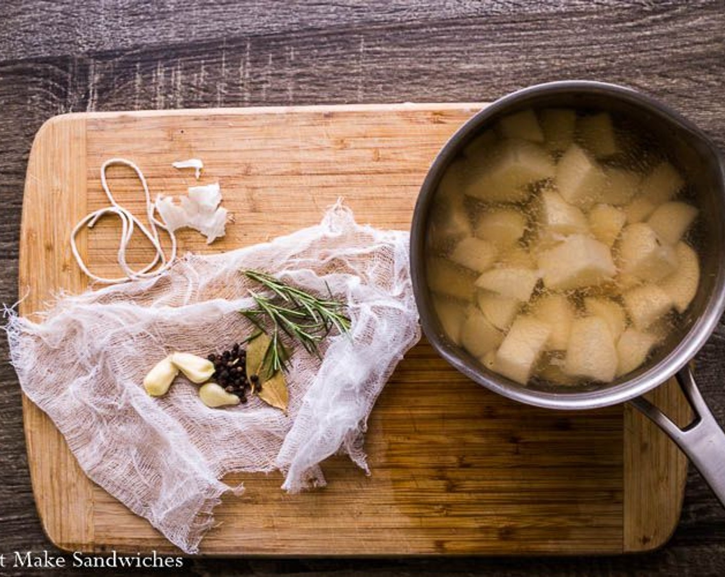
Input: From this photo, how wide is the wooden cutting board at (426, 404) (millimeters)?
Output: 354mm
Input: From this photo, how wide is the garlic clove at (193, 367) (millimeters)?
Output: 16mm
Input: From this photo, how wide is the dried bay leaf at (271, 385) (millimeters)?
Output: 23mm
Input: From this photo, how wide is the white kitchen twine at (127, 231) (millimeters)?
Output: 66mm
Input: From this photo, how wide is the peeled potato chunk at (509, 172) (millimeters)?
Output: 37mm
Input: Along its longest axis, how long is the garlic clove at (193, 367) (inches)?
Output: 1.2in
